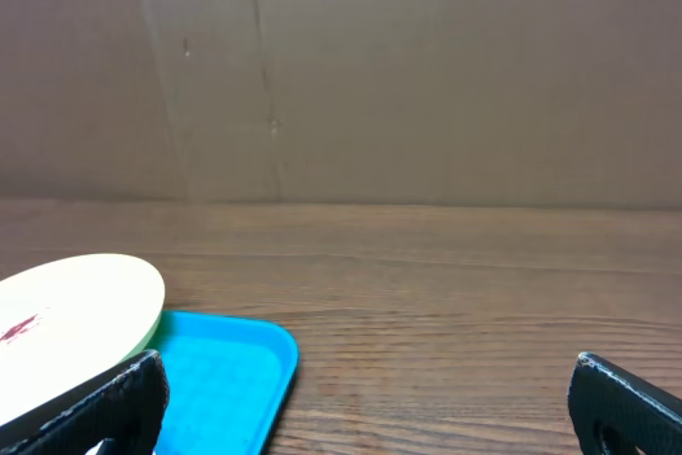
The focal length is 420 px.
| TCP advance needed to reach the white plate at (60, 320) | 9 inches |
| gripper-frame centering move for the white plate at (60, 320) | Left 11 inches / down 7 inches |
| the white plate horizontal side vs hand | Left |
